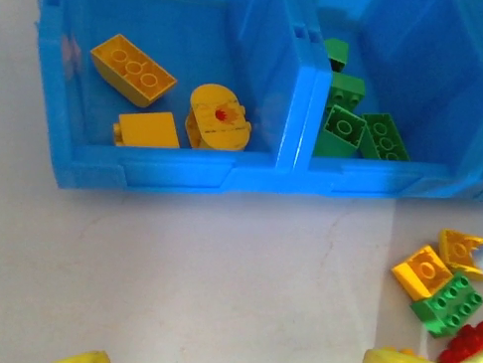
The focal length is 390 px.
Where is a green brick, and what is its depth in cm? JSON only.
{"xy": [442, 312], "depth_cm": 29.8}
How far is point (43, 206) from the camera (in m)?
0.271
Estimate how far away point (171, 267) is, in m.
0.278
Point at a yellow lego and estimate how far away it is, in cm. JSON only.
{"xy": [135, 76], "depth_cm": 30.4}
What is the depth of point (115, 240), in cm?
27.5
